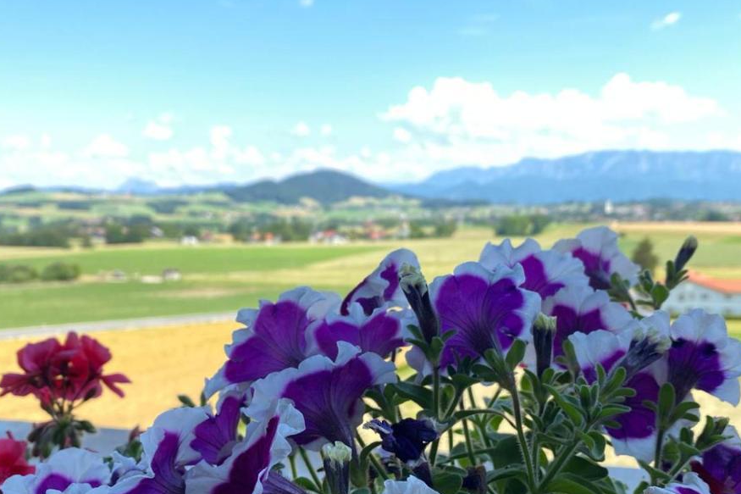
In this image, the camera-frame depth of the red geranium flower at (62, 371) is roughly 60 cm.
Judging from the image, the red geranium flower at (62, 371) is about 8 cm long.
